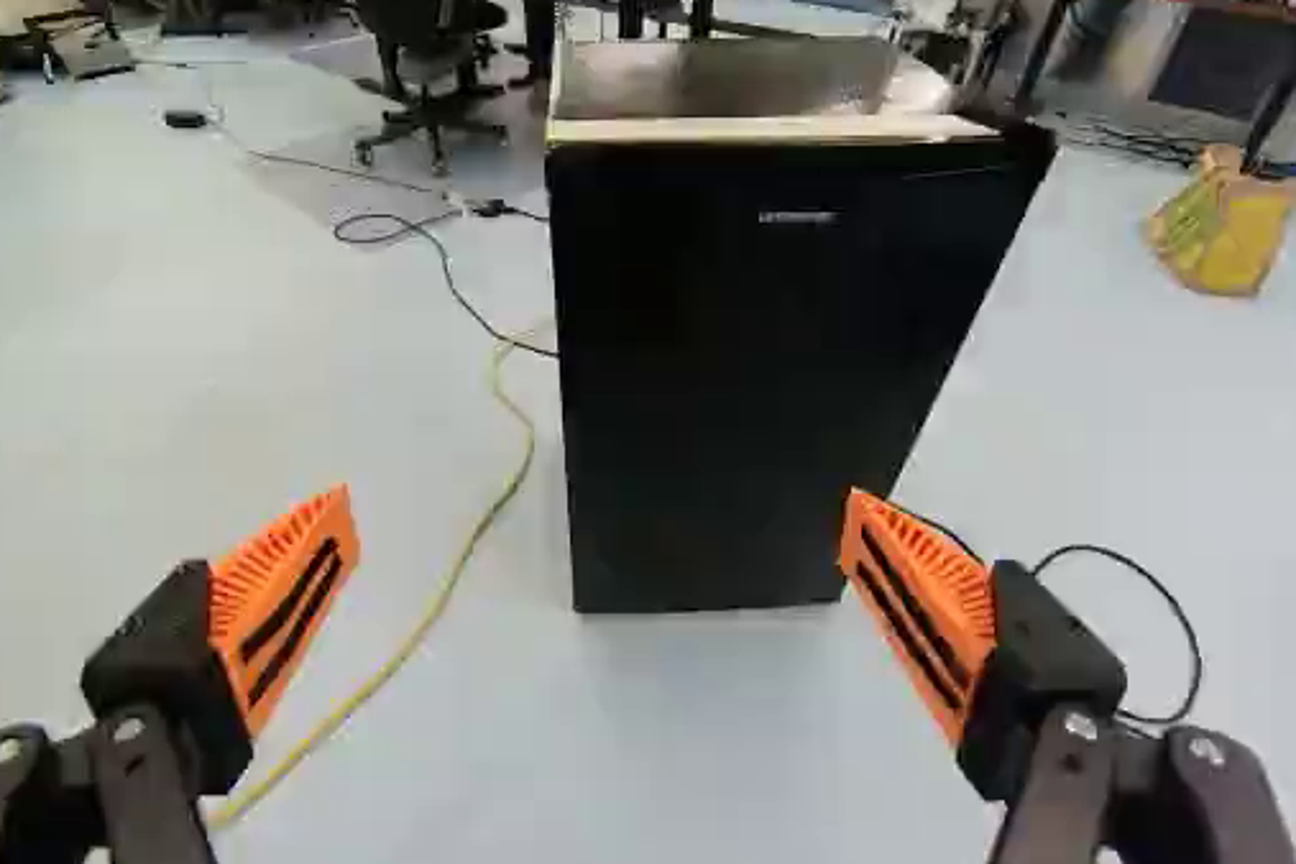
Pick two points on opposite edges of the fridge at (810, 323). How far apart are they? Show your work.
Real size ≈ 44.6 cm
Edges: (558, 328), (972, 321)
Apparent size = √((972 − 558)² + (328 − 321)²) = 414 px
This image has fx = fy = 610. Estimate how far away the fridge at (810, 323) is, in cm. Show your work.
Depth = focal length × real size ÷ apparent size = 610 × 44.6 ÷ 414 = 65.7 cm
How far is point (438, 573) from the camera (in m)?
1.076
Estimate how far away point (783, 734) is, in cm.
88.1
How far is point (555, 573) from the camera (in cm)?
107.8
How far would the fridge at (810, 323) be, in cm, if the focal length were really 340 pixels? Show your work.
Depth = focal length × real size ÷ apparent size = 340 × 44.6 ÷ 414 = 36.6 cm
